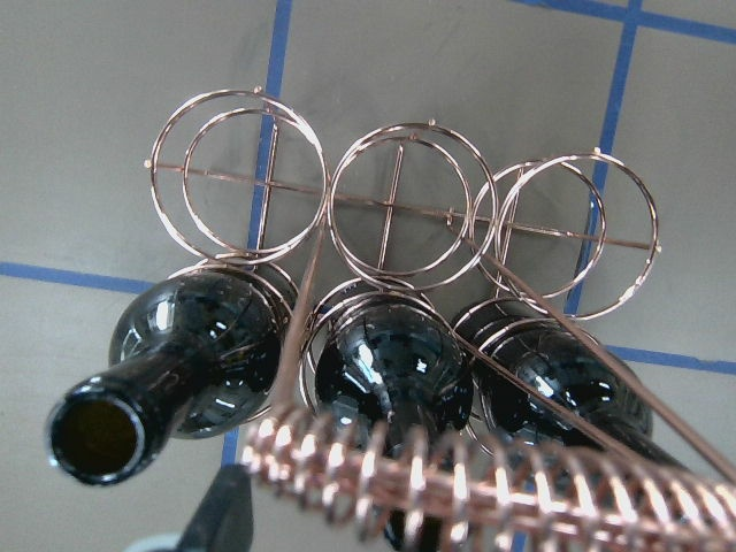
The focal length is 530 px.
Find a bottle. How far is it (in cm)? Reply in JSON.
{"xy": [196, 345], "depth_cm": 19.1}
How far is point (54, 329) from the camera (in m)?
0.38
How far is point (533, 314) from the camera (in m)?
0.30
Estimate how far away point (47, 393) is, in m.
0.39
